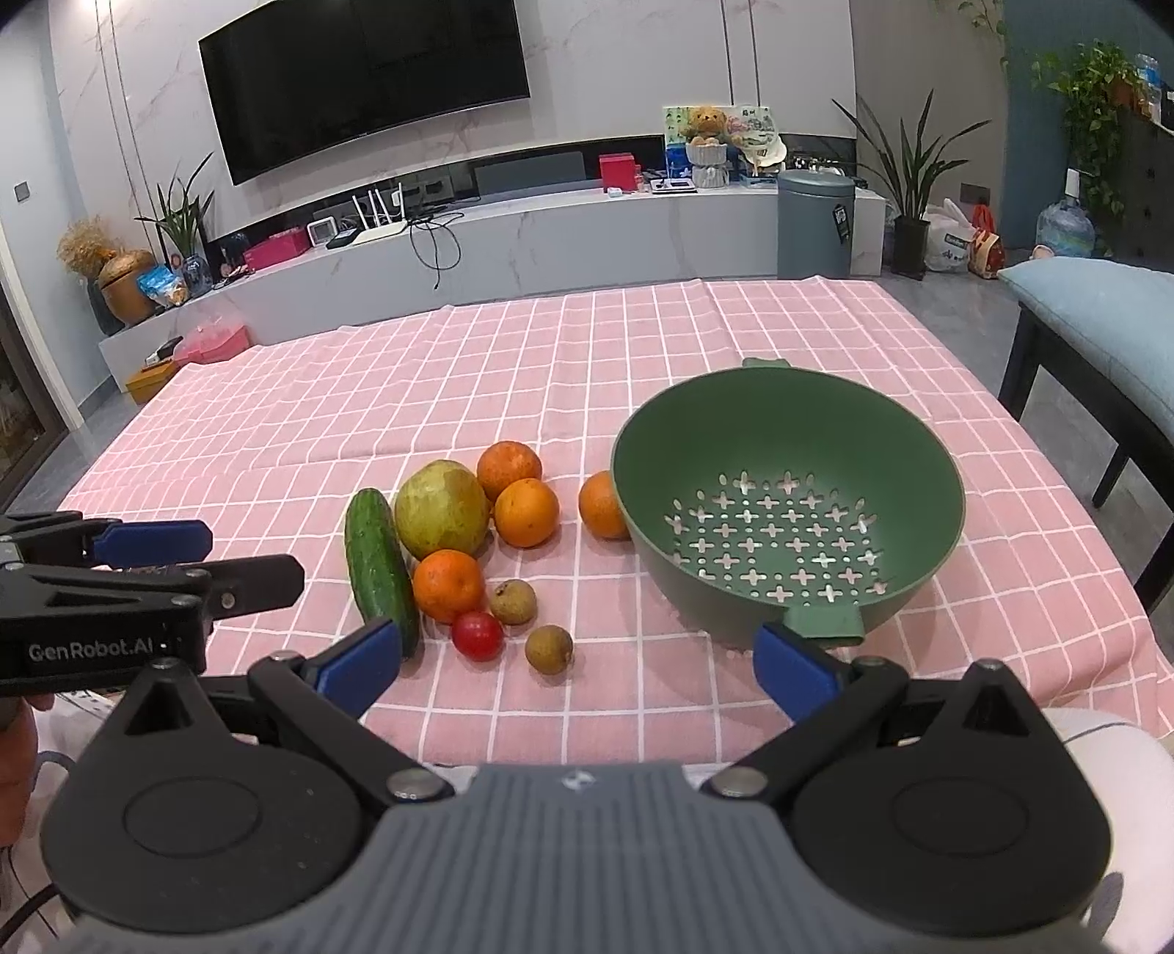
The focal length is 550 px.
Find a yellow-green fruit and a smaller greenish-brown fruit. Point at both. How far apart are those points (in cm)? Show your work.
Yellow-green fruit: pixel (442, 508), depth ≈ 32.7 cm
Smaller greenish-brown fruit: pixel (548, 647), depth ≈ 27.8 cm
Gap across the image ≈ 9.8 cm
Depth gap = 32.7 − 27.8 = 4.9 cm
Distance = √(gap across the image² + depth gap²) = √(9.8² + 4.9²) = 11.0 cm
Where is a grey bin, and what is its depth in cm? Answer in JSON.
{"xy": [813, 243], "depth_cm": 143.3}
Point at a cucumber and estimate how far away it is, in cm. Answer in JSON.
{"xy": [381, 584], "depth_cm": 30.7}
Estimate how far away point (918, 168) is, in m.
1.427
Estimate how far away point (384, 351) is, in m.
0.653
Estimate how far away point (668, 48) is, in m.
1.412
